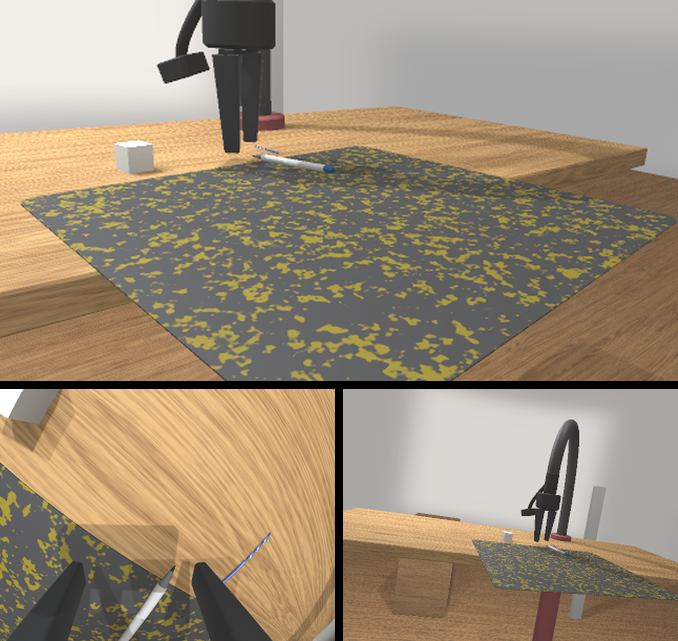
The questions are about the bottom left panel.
Work out how far the point at (172, 631) is from the camera's viewpoint. Roughly is fine. Write numbers in words.
one hundred forty-six millimetres
Work out how far the point at (236, 529) is from the camera's viewpoint. Roughly is fine. Write numbers in words.
one hundred seventeen millimetres
Work out how far the pen near (145, 610) is from the camera's viewpoint. Roughly is fine. Write numbers in words.
one hundred nineteen millimetres
Work out how far the point at (308, 598) is from the camera's viewpoint. Roughly is fine. Write numbers in words.
one hundred eighty-four millimetres
